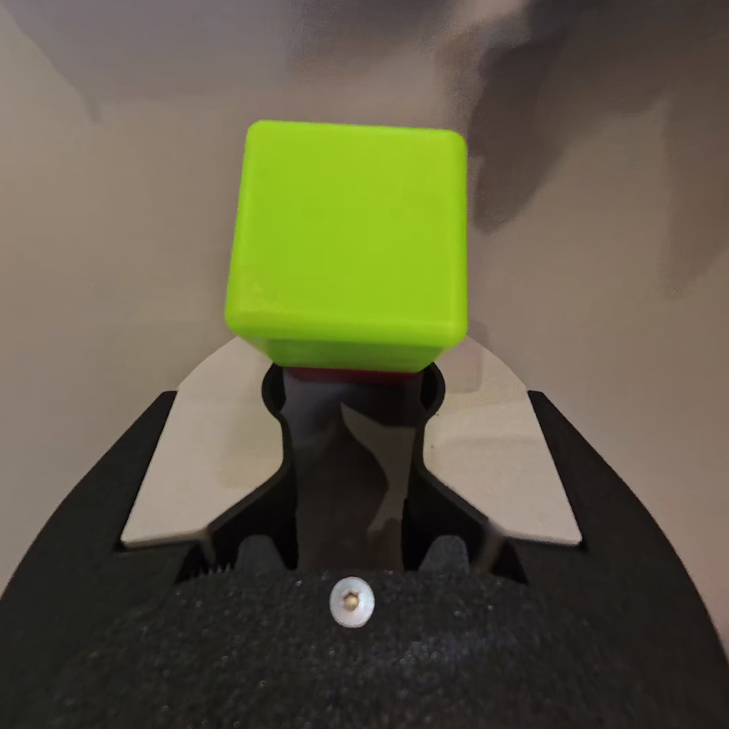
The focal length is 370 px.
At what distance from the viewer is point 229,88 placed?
16.0 centimetres

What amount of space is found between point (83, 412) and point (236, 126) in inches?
5.32

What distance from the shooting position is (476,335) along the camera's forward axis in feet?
0.481

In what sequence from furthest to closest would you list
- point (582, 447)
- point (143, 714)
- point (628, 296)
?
1. point (628, 296)
2. point (582, 447)
3. point (143, 714)

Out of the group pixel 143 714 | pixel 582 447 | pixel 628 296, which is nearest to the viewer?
pixel 143 714

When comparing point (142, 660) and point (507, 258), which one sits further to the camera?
point (507, 258)

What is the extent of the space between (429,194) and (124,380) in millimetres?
133

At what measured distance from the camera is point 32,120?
154mm

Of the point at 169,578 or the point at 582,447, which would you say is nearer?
the point at 169,578

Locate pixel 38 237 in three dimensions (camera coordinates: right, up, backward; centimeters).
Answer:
(-13.5, 5.3, -14.7)

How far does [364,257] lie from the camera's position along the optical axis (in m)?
0.061

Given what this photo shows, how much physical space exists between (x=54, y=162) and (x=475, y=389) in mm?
196

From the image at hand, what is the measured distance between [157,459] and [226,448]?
0.52 inches

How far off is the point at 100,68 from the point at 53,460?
17.3 centimetres

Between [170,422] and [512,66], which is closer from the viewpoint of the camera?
[170,422]

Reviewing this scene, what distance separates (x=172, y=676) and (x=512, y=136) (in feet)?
0.663

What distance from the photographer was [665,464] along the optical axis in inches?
5.55

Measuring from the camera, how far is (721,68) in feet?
0.555

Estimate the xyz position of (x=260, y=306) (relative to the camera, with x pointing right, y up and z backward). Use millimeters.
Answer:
(-17, 10, -60)

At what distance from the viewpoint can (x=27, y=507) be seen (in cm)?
13.1

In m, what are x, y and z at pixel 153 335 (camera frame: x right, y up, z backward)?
(-0.083, 0.012, -0.142)

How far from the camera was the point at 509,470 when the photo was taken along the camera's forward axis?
0.073m

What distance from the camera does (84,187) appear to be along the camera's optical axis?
0.151m
